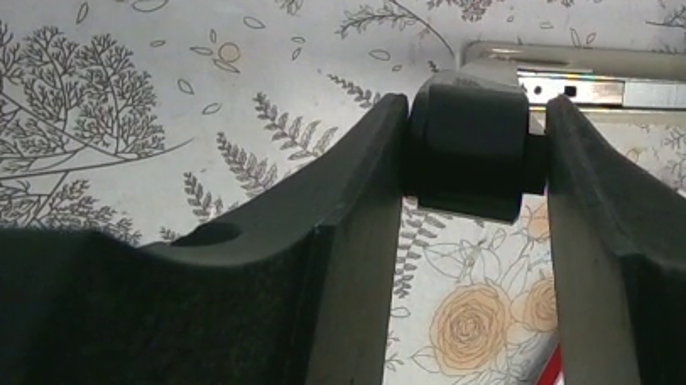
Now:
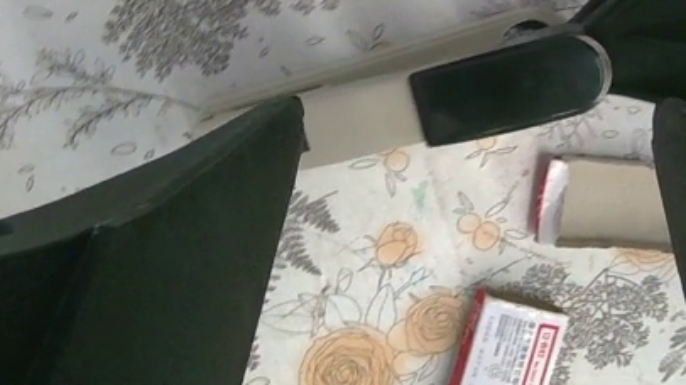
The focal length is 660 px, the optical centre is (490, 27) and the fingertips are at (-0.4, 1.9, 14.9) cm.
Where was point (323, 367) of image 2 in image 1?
[455, 315]
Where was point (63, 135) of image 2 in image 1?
[338, 23]
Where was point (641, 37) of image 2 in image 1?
out of view
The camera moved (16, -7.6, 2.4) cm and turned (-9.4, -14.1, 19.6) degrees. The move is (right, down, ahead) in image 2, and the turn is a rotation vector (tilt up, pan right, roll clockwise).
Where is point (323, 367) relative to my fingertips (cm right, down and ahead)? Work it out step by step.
Match in image 1: (455, 315)
Lens distortion: small
With the camera's turn undone = (455, 315) rotated by (9.4, 14.1, -19.6) degrees = (693, 170)
Parallax in x = 693 − 323 = 370 px
Pixels from centre = 693 − 490 = 203 px
Depth = (focal length × move right − pixels from centre × move ahead) / parallax = (660 × 16 − 203 × 2.4) / 370 = (10560 − 487.2) / 370 = 10072.8 / 370 = 27.2 cm
Right of the camera ≈ -7.0 cm
Down from the camera ≈ 14.1 cm
Offset = (right, down, depth) − fingertips = (-7.0, 14.1, 27.2) − (-0.4, 1.9, 14.9) = (-6.6, 12.2, 12.3) cm
Between the fingers? no
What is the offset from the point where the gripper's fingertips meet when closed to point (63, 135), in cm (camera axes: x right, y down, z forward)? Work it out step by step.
Match in image 1: (338, 23)
Lens distortion: small
With the camera's turn undone = (338, 23) rotated by (9.4, 14.1, -19.6) degrees = (489, -60)
Parallax in x = 489 − 63 = 426 px
Pixels from centre = 489 − 490 = -1 px
Depth = (focal length × move right − pixels from centre × move ahead) / parallax = (660 × 16 − (-1) × 2.4) / 426 = (10560 − (-2.4)) / 426 = 10562.4 / 426 = 24.8 cm
Right of the camera ≈ -16.3 cm
Down from the camera ≈ 4.1 cm
Offset = (right, down, depth) − fingertips = (-16.3, 4.1, 24.8) − (-0.4, 1.9, 14.9) = (-15.9, 2.2, 9.9) cm
Between the fingers? no
